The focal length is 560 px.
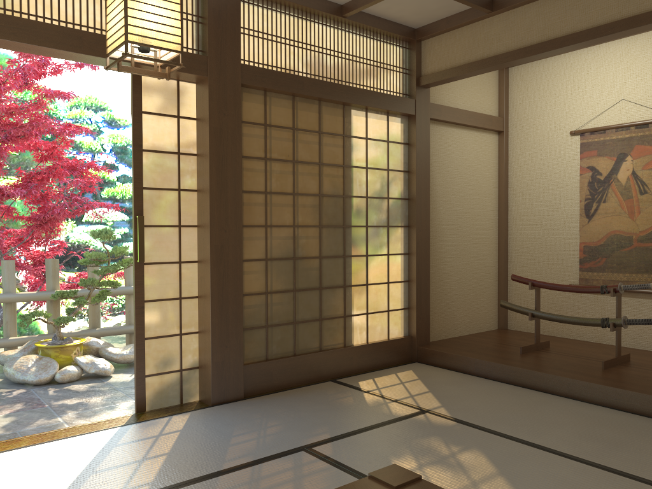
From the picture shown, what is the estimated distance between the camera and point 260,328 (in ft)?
13.8

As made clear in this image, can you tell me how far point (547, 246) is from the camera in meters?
5.64

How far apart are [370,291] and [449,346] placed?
0.95 meters

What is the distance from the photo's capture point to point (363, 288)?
4.83m

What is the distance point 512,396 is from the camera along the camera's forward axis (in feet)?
13.2

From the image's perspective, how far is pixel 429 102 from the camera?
17.0 ft

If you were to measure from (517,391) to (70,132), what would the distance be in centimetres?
528

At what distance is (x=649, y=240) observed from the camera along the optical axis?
192 inches

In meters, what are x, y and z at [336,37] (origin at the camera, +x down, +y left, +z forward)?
(-1.69, -0.09, 4.60)

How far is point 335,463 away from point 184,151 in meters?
2.29

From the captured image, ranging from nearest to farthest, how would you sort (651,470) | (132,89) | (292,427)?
(651,470), (292,427), (132,89)

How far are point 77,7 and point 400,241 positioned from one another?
310 cm

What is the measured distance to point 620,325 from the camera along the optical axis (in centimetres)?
431

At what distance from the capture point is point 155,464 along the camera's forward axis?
2868mm

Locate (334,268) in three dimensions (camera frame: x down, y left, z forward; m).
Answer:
(0.20, -0.07, 4.62)

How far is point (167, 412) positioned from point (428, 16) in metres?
3.74

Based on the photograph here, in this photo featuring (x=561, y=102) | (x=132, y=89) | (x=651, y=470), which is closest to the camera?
(x=651, y=470)

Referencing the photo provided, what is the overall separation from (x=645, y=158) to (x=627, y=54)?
96cm

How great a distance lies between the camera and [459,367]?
476 cm

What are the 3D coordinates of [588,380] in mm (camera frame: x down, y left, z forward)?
(951, -1837, 3948)

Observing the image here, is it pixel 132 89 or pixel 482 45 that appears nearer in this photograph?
pixel 132 89

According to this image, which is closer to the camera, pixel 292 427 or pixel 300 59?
pixel 292 427

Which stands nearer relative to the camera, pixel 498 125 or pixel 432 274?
pixel 432 274
